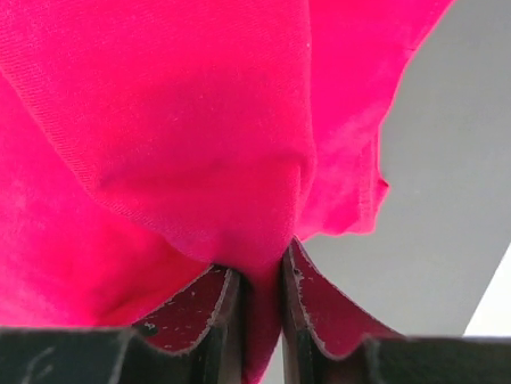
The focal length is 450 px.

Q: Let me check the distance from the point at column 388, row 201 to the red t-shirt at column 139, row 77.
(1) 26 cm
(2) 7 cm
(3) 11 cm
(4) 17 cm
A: (1) 26 cm
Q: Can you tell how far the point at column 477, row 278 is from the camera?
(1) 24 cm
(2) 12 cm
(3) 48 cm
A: (3) 48 cm
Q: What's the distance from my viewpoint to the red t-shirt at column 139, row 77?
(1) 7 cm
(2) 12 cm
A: (2) 12 cm
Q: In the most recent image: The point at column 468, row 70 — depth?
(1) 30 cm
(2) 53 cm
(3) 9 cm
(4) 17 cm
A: (1) 30 cm
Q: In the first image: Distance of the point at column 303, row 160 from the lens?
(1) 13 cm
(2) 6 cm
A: (1) 13 cm
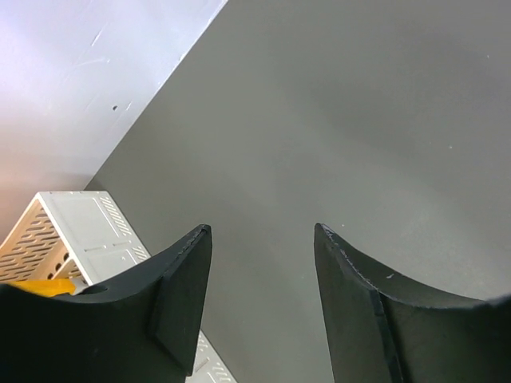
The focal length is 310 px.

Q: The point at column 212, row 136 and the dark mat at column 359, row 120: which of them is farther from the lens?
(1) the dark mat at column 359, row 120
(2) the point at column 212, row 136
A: (2) the point at column 212, row 136
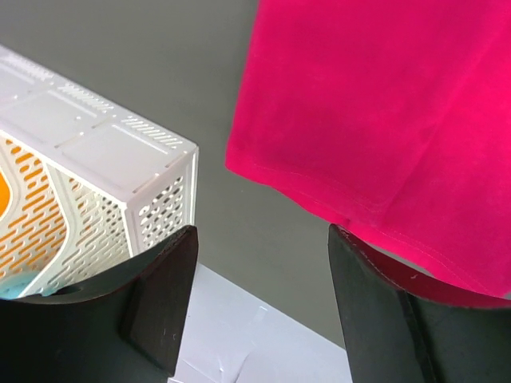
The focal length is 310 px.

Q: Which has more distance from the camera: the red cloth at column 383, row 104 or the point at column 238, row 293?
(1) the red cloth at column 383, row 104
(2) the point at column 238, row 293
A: (2) the point at column 238, row 293
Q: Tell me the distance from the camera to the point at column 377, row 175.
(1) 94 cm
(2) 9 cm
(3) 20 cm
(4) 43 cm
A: (3) 20 cm
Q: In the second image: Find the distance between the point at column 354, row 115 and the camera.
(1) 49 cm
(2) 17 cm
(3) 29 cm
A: (3) 29 cm
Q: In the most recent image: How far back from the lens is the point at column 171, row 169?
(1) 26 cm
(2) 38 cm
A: (1) 26 cm
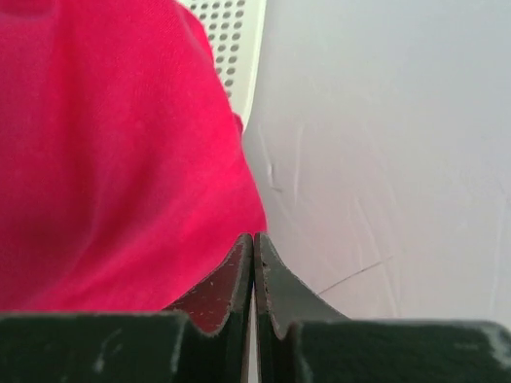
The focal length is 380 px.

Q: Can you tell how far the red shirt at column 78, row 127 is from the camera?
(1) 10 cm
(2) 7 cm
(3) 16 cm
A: (3) 16 cm
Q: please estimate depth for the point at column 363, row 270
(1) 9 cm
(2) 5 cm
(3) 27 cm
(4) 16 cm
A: (3) 27 cm
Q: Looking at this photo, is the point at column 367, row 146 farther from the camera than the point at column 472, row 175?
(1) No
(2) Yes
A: (2) Yes
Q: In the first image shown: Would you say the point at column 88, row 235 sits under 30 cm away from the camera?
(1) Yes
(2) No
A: (1) Yes
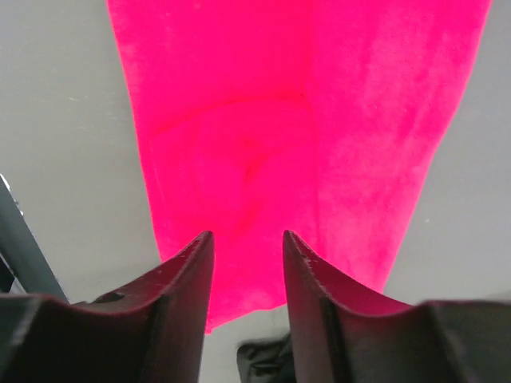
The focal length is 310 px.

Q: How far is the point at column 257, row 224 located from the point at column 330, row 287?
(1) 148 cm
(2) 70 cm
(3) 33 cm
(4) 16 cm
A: (4) 16 cm
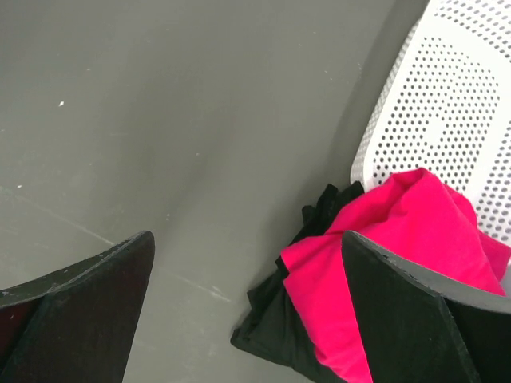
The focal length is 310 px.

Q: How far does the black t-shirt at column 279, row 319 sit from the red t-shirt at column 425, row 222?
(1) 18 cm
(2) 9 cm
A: (1) 18 cm
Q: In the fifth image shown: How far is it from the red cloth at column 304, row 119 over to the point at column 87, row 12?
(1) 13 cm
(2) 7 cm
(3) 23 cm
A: (1) 13 cm
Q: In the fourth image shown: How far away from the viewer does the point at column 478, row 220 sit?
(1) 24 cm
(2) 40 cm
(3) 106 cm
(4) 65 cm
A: (1) 24 cm
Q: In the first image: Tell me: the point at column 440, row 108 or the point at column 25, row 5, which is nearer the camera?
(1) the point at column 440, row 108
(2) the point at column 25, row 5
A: (2) the point at column 25, row 5
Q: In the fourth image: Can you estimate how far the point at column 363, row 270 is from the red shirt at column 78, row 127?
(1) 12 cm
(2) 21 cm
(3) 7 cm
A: (2) 21 cm
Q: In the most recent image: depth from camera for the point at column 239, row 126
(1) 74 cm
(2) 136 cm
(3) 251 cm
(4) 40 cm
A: (4) 40 cm
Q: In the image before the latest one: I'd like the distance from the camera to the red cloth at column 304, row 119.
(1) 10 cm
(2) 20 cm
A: (2) 20 cm
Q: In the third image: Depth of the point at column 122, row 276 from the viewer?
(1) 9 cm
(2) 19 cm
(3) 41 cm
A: (1) 9 cm
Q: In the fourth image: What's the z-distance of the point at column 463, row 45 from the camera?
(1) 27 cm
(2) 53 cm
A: (1) 27 cm
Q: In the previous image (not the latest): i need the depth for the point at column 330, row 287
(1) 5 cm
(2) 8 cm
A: (2) 8 cm
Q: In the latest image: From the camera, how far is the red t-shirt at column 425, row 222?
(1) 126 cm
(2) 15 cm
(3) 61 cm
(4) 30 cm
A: (4) 30 cm
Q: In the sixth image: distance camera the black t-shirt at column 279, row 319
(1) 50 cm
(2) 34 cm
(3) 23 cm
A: (2) 34 cm
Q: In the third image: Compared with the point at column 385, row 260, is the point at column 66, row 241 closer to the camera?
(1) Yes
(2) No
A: (2) No
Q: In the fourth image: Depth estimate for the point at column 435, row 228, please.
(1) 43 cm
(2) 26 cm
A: (2) 26 cm
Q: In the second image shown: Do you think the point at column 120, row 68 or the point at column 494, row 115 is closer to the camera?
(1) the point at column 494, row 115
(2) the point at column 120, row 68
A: (1) the point at column 494, row 115
